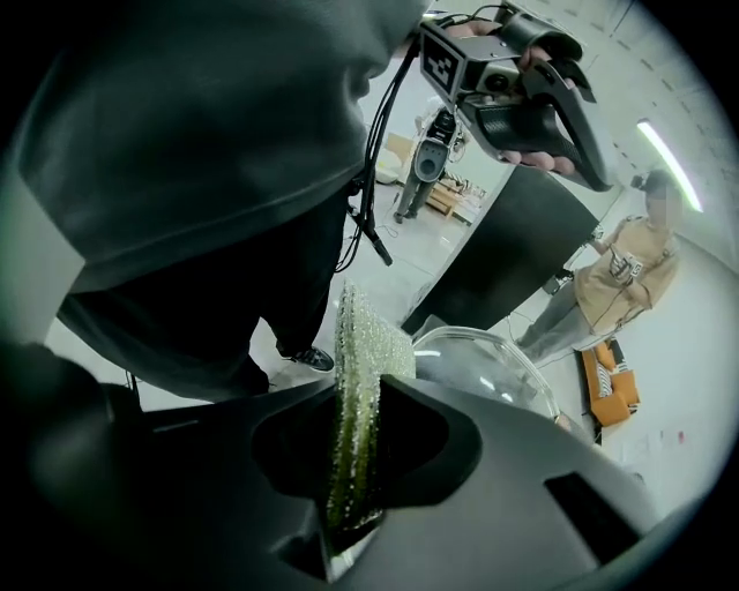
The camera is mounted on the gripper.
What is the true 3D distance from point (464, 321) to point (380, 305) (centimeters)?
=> Around 62.0 cm
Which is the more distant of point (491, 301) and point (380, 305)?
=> Point (380, 305)
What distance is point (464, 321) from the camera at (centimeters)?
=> Around 81.8 cm
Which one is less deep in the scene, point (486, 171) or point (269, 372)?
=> Point (269, 372)
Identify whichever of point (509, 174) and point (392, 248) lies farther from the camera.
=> Point (392, 248)
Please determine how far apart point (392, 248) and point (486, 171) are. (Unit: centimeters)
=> Around 296.0 cm
